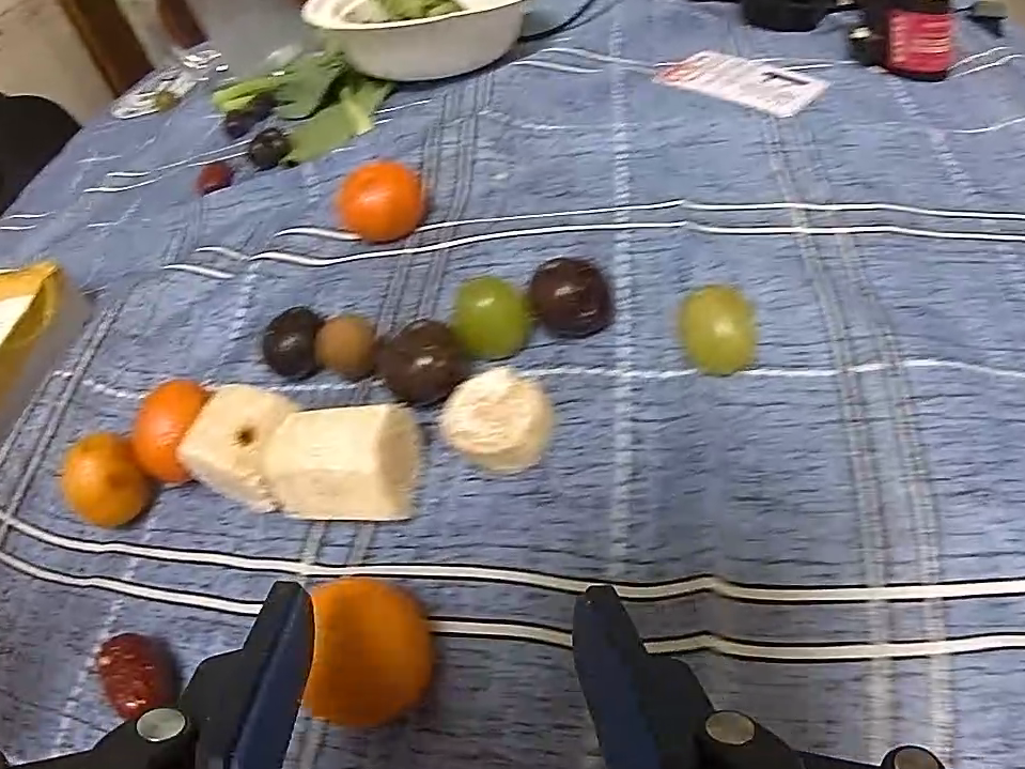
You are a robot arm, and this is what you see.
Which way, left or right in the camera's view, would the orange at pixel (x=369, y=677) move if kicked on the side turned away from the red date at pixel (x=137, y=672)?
Left.
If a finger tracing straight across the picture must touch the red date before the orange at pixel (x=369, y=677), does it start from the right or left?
Left.
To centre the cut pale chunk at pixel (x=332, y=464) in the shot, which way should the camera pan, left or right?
Left.
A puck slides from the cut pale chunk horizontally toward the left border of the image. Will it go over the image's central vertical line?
No.
